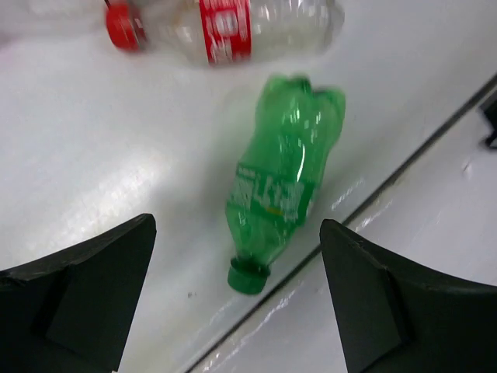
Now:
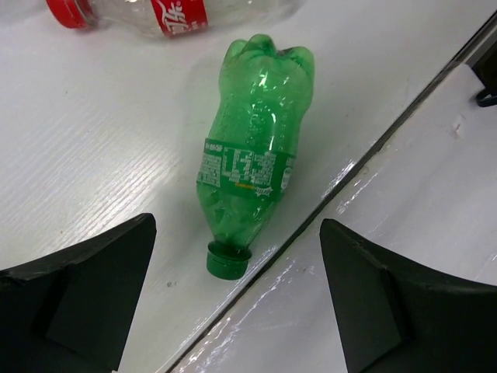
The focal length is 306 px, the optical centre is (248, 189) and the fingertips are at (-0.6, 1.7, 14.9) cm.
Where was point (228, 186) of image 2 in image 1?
[258, 210]
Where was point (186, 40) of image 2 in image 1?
[227, 67]
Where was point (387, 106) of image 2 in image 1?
[403, 143]
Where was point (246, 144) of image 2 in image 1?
[277, 172]
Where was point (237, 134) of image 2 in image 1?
[269, 161]
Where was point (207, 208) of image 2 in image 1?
[234, 227]
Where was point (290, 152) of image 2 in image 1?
[316, 183]
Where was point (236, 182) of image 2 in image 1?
[267, 207]
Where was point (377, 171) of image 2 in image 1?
[388, 202]
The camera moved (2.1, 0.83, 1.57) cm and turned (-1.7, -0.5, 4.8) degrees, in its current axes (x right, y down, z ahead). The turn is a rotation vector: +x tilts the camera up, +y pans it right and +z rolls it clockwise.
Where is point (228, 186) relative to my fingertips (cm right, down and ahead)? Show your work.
Match in image 1: (258, 210)
Lens distortion: small
Corrected for the turn = (258, 210) rotated by (1.7, 0.5, -4.8) degrees = (262, 200)
Disparity in x = 262 - 228 = 34 px
Pixels from centre = 262 - 248 = 14 px
Depth = (focal length · move right - pixels from centre · move ahead) / disparity = (306 · 2.1 - 14 · 1.57) / 34 = (642.6 - 21.98) / 34 = 620.62 / 34 = 18.3 cm
Right of the camera = (x - centre x) · depth / focal length = (228 - 248) · 18.3 / 306 = -1.2 cm
Down from the camera = (y - centre y) · depth / focal length = (186 - 189) · 18.3 / 306 = -0.2 cm
From the fingertips = (right, down, depth) - fingertips = (-1.2, -0.2, 18.3) - (-0.6, 1.7, 14.9) = (-0.6, -1.9, 3.4) cm
Between the fingers? no
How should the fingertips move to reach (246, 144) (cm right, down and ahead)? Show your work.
Match in image 1: (277, 172)
Lens distortion: small
Corrected for the turn = (277, 172) rotated by (1.7, 0.5, -4.8) degrees = (278, 160)
Disparity in x = 278 - 246 = 32 px
Pixels from centre = 278 - 248 = 30 px
Depth = (focal length · move right - pixels from centre · move ahead) / disparity = (306 · 2.1 - 30 · 1.57) / 32 = (642.6 - 47.1) / 32 = 595.5 / 32 = 18.6 cm
Right of the camera = (x - centre x) · depth / focal length = (246 - 248) · 18.6 / 306 = -0.1 cm
Down from the camera = (y - centre y) · depth / focal length = (144 - 189) · 18.6 / 306 = -2.7 cm
From the fingertips = (right, down, depth) - fingertips = (-0.1, -2.7, 18.6) - (-0.6, 1.7, 14.9) = (0.5, -4.4, 3.7) cm
Between the fingers? no
